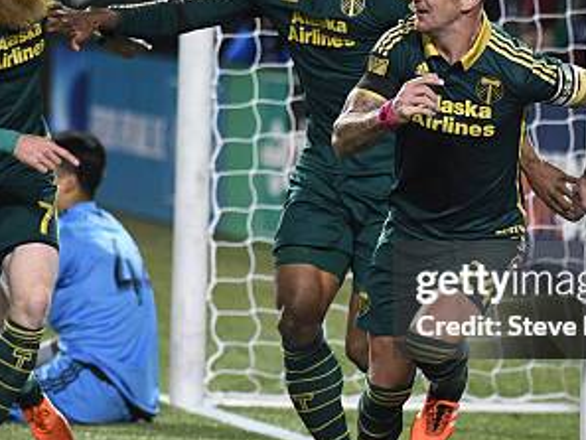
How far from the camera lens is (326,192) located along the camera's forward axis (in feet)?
52.3

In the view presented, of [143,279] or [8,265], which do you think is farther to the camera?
[143,279]

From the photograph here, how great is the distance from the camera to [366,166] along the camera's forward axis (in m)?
16.0

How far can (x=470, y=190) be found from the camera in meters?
14.8

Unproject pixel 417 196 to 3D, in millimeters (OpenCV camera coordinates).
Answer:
(366, -70, 14930)

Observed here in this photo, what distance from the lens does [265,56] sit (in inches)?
1253

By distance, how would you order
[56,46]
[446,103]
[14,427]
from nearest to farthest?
[446,103] → [14,427] → [56,46]

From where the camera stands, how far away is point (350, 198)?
1595 centimetres

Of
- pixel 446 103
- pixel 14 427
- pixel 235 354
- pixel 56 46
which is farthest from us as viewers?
pixel 56 46

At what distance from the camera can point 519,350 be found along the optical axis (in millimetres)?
15921

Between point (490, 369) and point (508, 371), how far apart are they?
0.36 feet

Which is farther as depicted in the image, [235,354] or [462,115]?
[235,354]

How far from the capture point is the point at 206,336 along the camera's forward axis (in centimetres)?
2235

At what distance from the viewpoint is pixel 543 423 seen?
20527 millimetres

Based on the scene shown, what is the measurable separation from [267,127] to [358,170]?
15.5m

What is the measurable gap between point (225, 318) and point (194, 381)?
4.61 metres

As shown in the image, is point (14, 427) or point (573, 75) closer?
point (573, 75)

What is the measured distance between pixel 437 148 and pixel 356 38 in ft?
3.93

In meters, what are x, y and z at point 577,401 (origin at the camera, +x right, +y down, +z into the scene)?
(1.21, 0.77, 21.50)

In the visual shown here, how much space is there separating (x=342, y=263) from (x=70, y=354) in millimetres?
3325

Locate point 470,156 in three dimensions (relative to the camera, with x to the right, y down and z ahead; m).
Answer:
(0.52, -0.18, 14.75)

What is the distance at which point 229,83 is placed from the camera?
104ft

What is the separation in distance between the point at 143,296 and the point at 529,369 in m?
3.99
